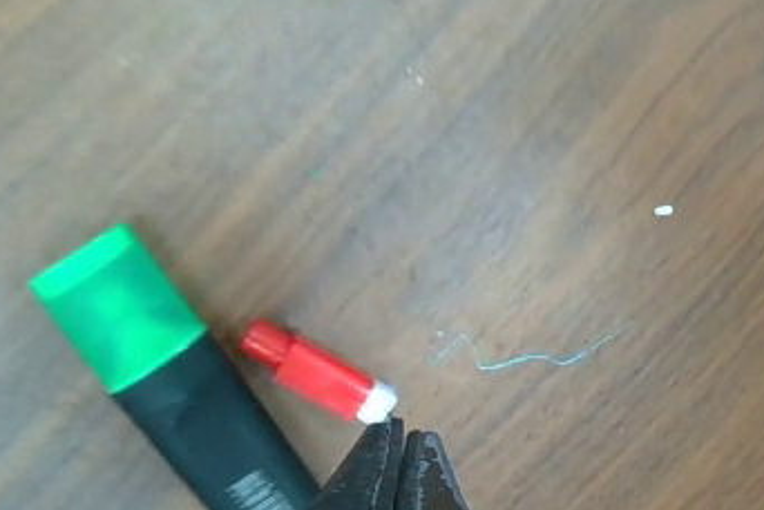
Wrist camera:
Prompt: I'm about to grab the small plastic pen cap near <108, 294>. How wide is it? Use a full sentence.
Response: A gripper closing on the small plastic pen cap near <108, 294> needs an opening of about 0.026 m.

Prompt: How far into the scene is the small plastic pen cap near <108, 294>, counting from the camera? Use a full sentence.
Response: The distance between the lens and the small plastic pen cap near <108, 294> is 0.198 m.

